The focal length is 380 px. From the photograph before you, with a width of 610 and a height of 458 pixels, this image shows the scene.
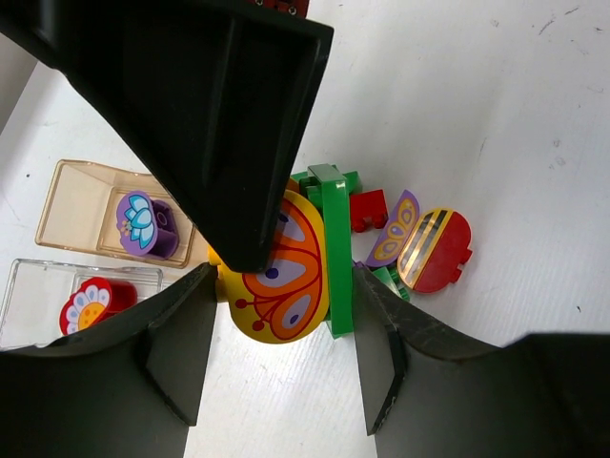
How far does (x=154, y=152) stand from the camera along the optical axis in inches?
4.04

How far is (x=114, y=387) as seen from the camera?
67mm

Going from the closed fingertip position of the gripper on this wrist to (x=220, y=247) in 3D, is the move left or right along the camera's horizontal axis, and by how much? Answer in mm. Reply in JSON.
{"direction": "left", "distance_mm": 20}

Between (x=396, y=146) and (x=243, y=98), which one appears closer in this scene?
(x=243, y=98)

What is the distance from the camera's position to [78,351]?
6.4 centimetres

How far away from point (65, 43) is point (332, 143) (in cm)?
27.2

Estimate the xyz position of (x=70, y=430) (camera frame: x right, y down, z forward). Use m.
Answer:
(-0.036, 0.032, 0.059)

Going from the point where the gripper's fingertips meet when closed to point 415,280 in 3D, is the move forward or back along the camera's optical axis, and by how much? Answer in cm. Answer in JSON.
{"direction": "forward", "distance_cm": 11.4}

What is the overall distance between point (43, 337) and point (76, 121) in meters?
0.245

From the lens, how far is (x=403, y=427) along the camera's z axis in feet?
0.246

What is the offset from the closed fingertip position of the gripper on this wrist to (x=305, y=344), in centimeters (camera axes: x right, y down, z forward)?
(1.2, 7.5, 15.8)

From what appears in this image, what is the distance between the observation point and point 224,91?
102mm

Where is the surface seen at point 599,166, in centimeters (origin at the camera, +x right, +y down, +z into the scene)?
(22.4, -4.9, 27.4)

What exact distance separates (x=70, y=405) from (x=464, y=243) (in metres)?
0.256

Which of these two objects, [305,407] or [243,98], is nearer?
[243,98]

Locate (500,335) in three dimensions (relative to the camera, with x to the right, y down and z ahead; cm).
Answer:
(14.7, 7.4, 26.9)

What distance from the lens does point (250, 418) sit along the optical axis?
0.307m

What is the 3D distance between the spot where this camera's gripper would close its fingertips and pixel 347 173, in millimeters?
168

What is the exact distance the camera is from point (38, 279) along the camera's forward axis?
402 mm

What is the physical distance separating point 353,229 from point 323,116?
0.111 metres

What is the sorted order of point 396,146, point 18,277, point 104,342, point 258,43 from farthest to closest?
point 18,277 → point 396,146 → point 258,43 → point 104,342

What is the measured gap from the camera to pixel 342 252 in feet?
0.453

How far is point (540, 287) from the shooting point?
268 mm

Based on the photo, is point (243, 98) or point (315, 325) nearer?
point (243, 98)

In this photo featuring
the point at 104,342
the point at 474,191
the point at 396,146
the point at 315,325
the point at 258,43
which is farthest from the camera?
the point at 396,146

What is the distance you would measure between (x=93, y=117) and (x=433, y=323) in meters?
0.461

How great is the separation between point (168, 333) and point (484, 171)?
0.282 meters
